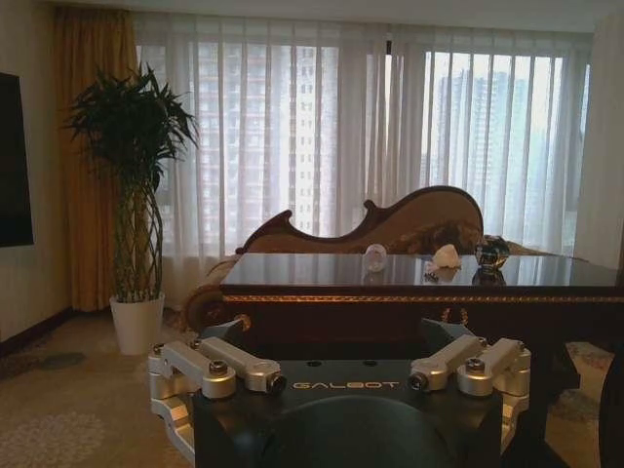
Seen from the camera, which is farther off, the point at (x=169, y=269) or the wad at (x=448, y=255)?
point at (x=169, y=269)
From the camera, how far is the point at (x=487, y=174) (m)? Number only.
3.30
Is the can at (x=492, y=252) farther from the camera than the point at (x=262, y=204)? Write 1 for yes and 0 for no.
0
